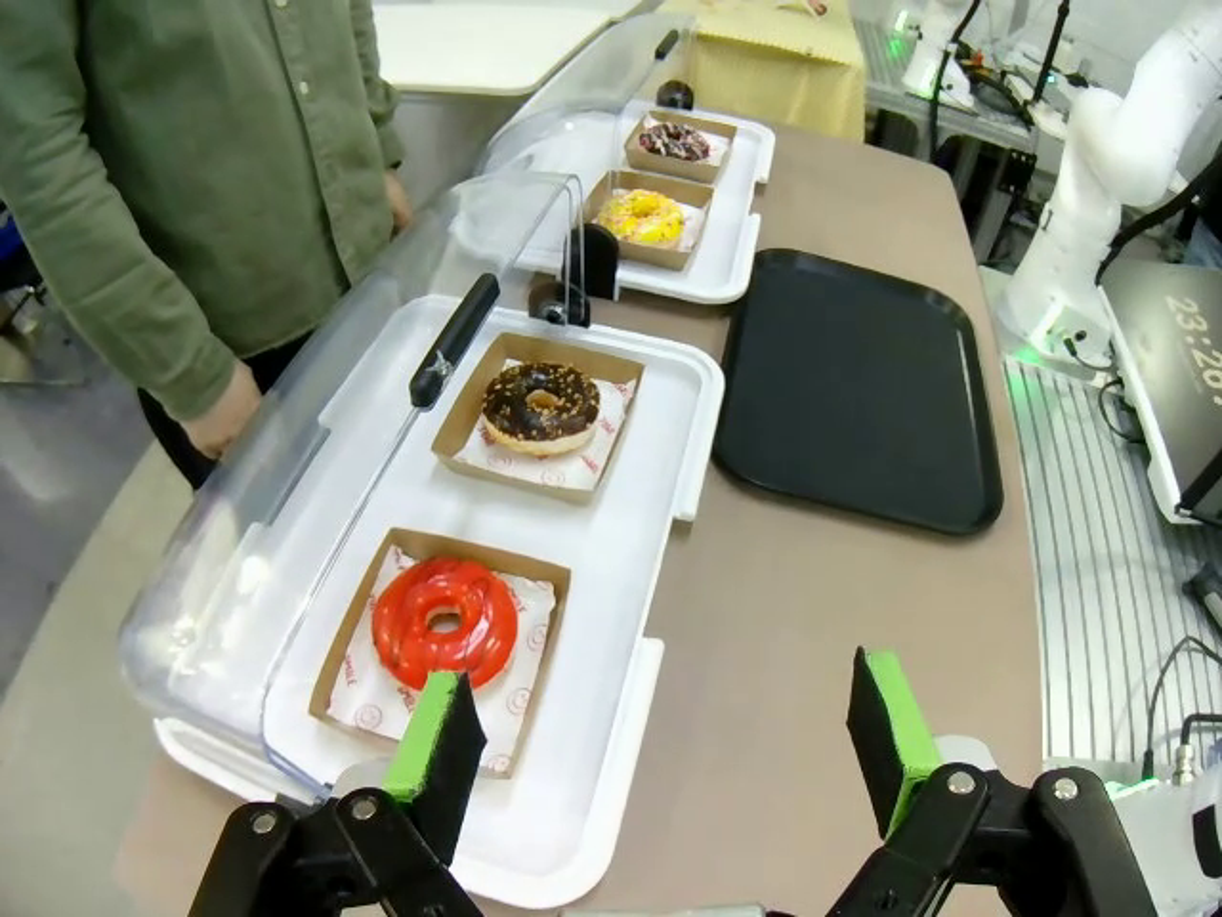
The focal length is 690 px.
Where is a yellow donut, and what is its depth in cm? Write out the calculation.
Position in the image: (646, 218)
Opposite edges: (600, 208), (683, 224)
Size in pixels = √((683 − 600)² + (224 − 208)²) = 85 px
True size ≈ 9.2 cm
Depth = focal length × true size / size in pixels = 690 × 9.2 / 85 = 74.7 cm
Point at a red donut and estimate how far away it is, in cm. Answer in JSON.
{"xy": [461, 587], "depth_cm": 42.4}
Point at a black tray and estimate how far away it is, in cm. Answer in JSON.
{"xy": [854, 409], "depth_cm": 60.2}
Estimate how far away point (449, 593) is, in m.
0.42
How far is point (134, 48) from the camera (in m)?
0.37
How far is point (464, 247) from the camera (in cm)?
43.3
